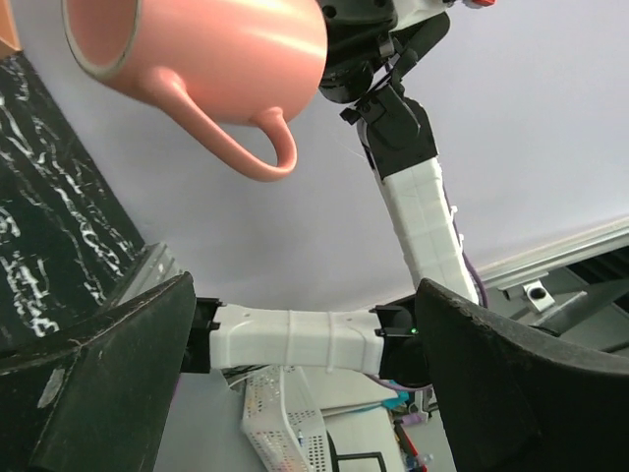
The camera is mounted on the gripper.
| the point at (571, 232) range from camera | 76.3 centimeters. |
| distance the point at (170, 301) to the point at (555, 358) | 10.5 centimeters. |
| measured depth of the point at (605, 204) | 73.6 centimeters. |
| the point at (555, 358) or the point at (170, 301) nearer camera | The point at (555, 358). |
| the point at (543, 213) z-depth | 73.9 centimeters. |
